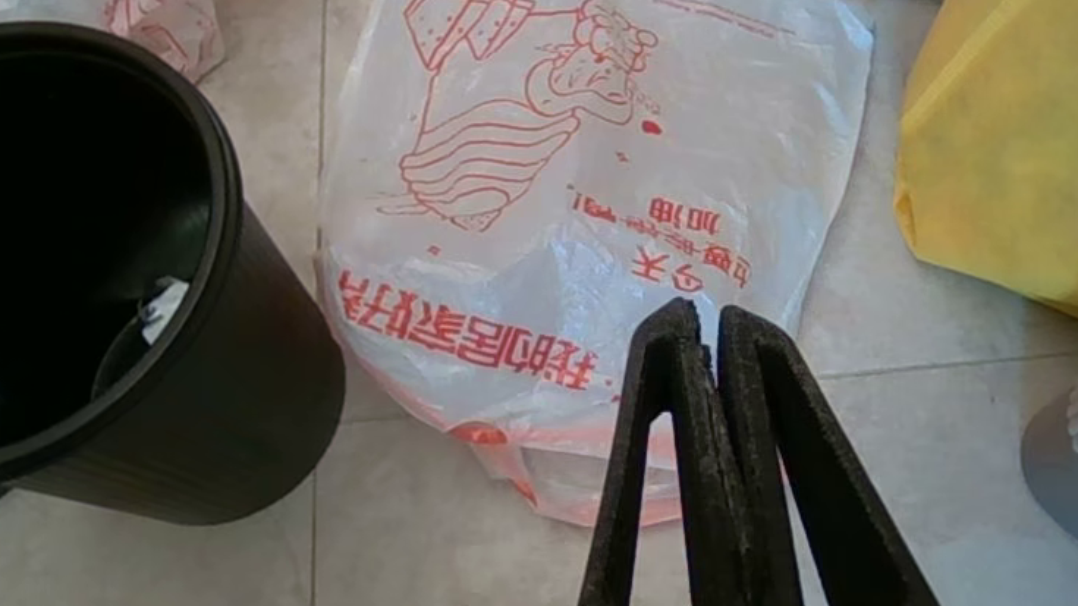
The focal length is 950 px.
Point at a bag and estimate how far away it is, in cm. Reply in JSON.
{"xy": [593, 140], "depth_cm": 61.7}
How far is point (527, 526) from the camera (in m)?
0.65
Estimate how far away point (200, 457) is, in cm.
52.3
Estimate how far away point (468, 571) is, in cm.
63.7
